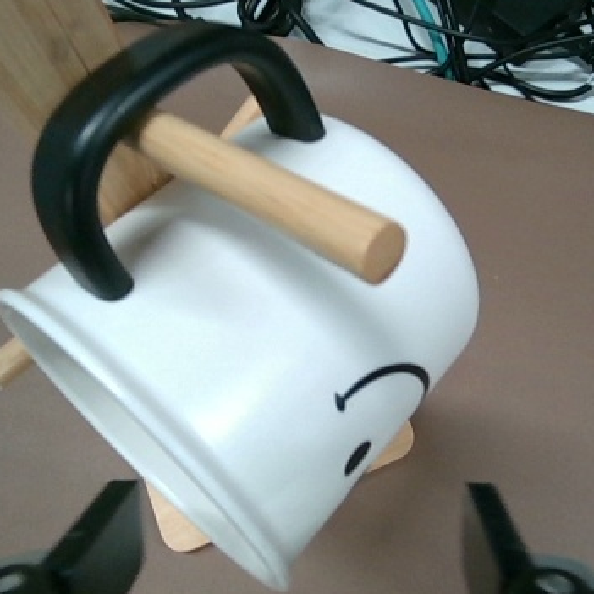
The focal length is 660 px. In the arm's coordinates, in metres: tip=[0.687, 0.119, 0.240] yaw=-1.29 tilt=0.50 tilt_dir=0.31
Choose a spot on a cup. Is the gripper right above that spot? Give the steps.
Cup: at (247, 373)
Where the gripper would land: (300, 527)
Offset right in the image ~ -0.006 m
Offset up in the image ~ 0.025 m
Image right, in the arm's axes = (cos(yaw), sin(yaw)) = (cos(-1.29), sin(-1.29)) = (0.277, -0.961)
Image up, in the arm's axes = (-sin(yaw), cos(yaw)) = (0.961, 0.277)
Move = offset right * image right + offset up * image up = -0.006 * (0.277, -0.961) + 0.025 * (0.961, 0.277) = (0.022, 0.013) m
New position = tip + move = (0.687, 0.119) + (0.022, 0.013) = (0.709, 0.132) m
Length of the move = sqrt(0.022**2 + 0.013**2) = 0.026 m
Lined up (within 0.02 m)? 0.026 >= 0.02, so no
